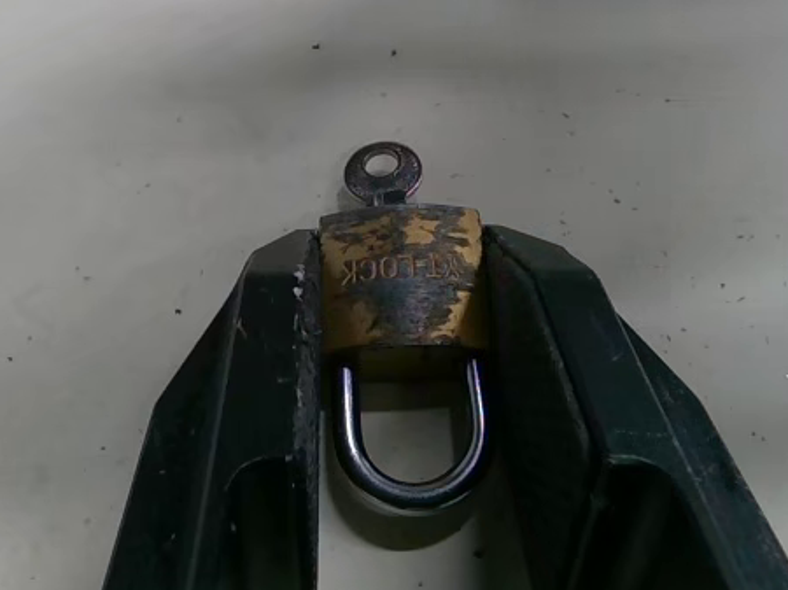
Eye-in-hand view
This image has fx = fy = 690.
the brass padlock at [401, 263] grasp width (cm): 2
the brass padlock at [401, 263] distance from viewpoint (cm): 9
